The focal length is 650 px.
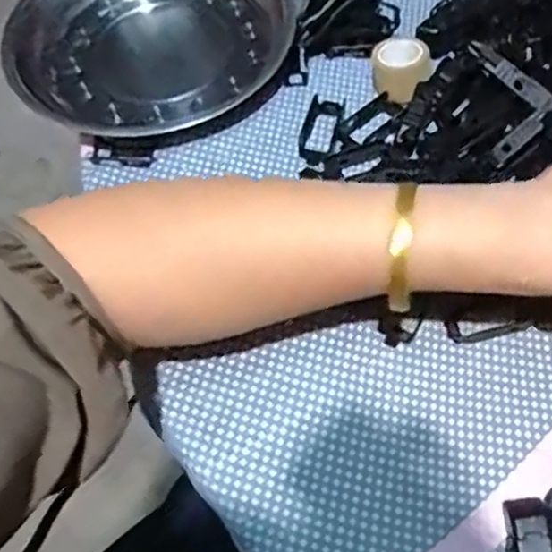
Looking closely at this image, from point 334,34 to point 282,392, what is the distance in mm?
248

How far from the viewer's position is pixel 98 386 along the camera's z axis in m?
0.271

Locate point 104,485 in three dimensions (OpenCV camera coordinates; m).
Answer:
(-0.272, 0.349, 1.160)

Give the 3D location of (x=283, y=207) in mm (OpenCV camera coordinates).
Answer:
(5, -30, 292)

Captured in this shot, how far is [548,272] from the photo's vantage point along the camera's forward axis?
10.27 inches

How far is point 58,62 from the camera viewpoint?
1.582ft

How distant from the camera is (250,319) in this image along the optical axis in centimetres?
30.6

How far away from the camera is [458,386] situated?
32.9cm

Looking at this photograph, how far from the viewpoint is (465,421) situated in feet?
1.049

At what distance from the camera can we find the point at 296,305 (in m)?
0.302

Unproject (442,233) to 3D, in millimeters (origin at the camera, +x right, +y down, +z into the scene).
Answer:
(71, -18, 265)

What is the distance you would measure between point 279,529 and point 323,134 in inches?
9.64

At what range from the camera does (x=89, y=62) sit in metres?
0.490

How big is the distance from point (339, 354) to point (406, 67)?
0.190 m

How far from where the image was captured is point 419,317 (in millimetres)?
352

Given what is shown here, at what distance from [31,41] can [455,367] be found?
1.162 ft

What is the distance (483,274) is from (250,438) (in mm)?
145
